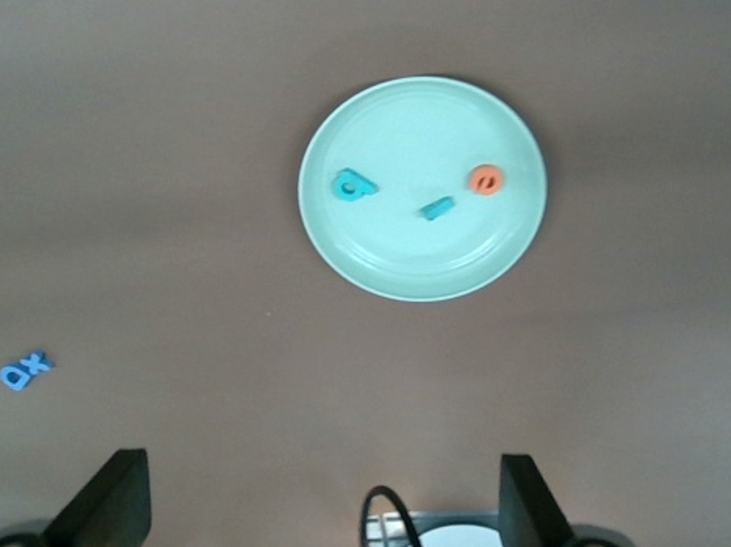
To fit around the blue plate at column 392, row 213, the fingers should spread 198 mm.
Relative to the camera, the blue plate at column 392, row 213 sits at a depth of 522 mm.
